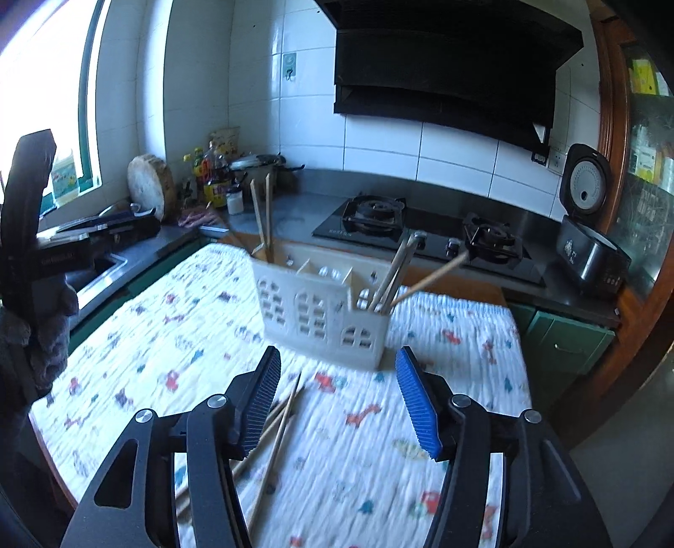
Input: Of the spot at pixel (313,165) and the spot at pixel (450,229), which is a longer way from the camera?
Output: The spot at pixel (313,165).
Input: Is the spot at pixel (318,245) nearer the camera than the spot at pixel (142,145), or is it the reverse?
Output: The spot at pixel (318,245).
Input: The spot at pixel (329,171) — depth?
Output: 110.2 cm.
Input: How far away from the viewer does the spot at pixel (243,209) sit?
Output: 95.0 cm.
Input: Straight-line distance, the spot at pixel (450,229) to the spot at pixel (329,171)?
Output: 59.0 cm.
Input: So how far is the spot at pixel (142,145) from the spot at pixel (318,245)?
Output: 105.5 cm.
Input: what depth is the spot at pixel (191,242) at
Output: 83.6 cm.
